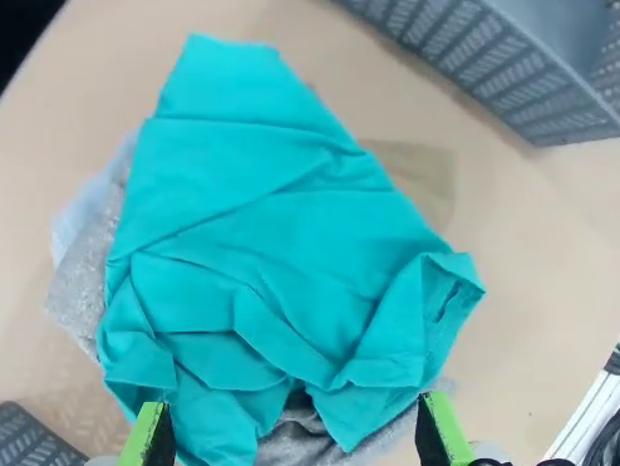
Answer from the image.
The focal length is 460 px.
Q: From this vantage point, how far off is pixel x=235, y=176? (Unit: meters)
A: 0.215 m
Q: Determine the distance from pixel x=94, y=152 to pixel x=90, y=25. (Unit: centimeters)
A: 11.2 cm
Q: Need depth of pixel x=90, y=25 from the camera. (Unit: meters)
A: 0.321 m
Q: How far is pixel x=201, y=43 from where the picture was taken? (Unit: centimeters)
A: 21.4 cm
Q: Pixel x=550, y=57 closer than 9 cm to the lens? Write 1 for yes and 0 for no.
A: 0
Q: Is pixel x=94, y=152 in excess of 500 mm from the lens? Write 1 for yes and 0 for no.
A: 0
